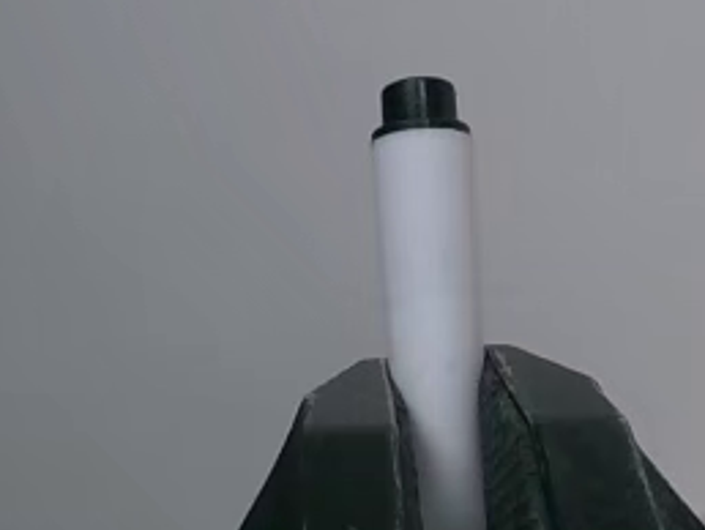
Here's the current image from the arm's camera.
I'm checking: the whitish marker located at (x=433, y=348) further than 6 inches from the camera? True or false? false
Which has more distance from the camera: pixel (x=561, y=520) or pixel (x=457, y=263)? pixel (x=457, y=263)
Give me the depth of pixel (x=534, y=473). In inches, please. 2.9 inches
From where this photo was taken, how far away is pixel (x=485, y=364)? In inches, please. 3.7 inches
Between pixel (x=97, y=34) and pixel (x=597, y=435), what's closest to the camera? pixel (x=597, y=435)
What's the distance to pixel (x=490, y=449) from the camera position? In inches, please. 3.5 inches
